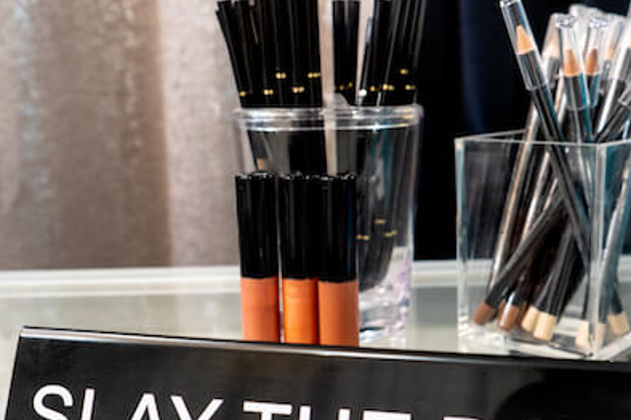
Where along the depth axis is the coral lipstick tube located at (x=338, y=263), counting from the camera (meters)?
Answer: 0.384 meters.
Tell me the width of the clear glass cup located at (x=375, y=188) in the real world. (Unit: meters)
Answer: 0.072 meters.
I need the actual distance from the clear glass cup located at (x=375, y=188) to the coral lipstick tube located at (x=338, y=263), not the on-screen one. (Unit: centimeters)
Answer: 5.7 centimeters.
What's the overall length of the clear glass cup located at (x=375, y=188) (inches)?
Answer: 4.0 inches.
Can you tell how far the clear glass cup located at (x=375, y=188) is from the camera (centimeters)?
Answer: 43.0 centimeters.
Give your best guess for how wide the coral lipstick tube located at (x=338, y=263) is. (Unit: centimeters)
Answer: 1.4 centimeters.
